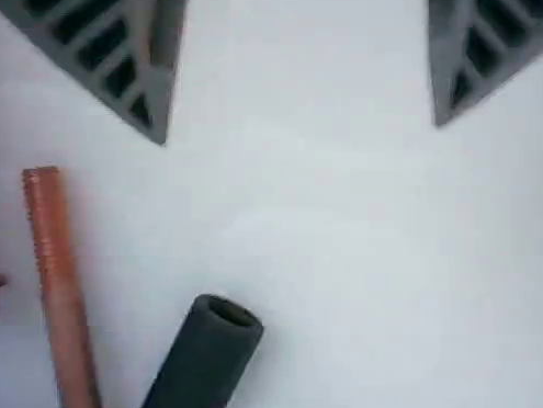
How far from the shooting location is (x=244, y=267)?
23.6cm

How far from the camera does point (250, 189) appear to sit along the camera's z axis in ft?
0.795

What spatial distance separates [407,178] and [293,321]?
0.091m

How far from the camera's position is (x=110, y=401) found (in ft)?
0.717

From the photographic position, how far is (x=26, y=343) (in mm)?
218

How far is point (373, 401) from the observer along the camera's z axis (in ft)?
0.763

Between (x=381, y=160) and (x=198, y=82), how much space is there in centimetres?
9.9

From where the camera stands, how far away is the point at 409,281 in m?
0.244

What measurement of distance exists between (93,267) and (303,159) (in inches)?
4.42

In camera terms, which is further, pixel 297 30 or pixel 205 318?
pixel 297 30

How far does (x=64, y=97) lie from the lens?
238 millimetres

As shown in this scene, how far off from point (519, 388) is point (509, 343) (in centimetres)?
2.1

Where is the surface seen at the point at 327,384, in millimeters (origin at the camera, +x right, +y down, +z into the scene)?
(26, 84, 231)

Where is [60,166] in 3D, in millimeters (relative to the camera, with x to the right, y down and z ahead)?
(-99, -18, 233)

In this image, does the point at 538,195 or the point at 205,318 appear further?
the point at 538,195

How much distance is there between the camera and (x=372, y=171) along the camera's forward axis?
0.251m
